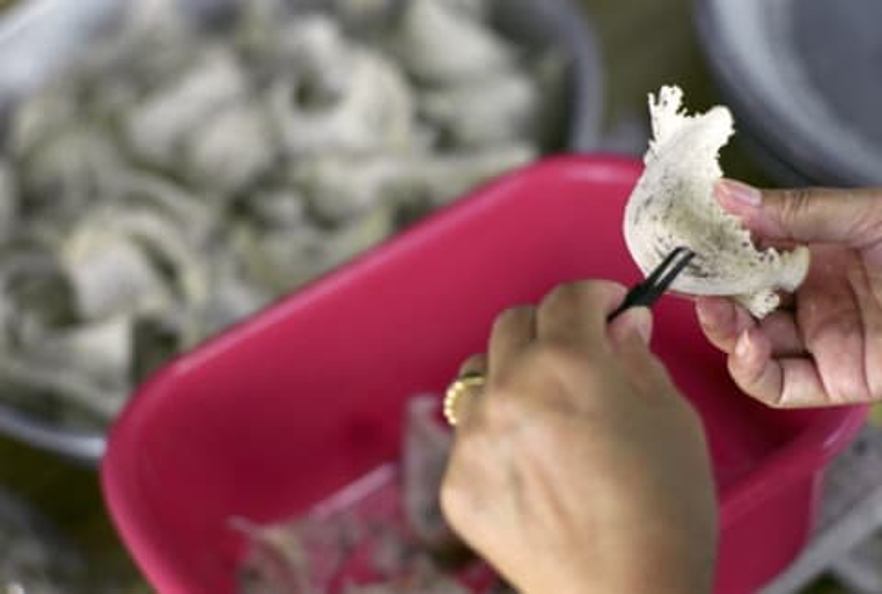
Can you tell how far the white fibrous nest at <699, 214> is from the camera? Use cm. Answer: 65.7 centimetres
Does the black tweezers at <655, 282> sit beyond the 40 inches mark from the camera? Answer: Nope
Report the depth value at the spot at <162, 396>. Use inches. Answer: 33.3 inches
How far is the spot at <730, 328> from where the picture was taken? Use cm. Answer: 69.0 centimetres
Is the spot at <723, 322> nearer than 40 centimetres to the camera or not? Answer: Nope
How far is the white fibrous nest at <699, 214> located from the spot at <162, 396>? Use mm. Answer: 292 millimetres
